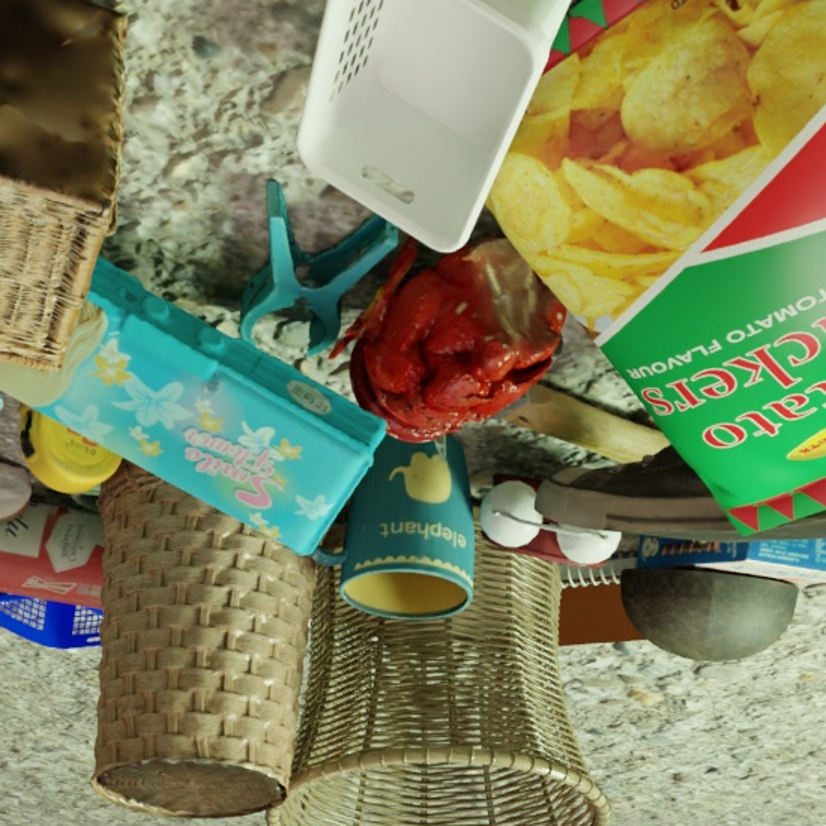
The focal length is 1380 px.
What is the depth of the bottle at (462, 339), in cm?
68.3
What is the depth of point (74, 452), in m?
0.820
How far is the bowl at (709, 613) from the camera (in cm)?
95.4
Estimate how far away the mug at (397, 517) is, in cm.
85.7
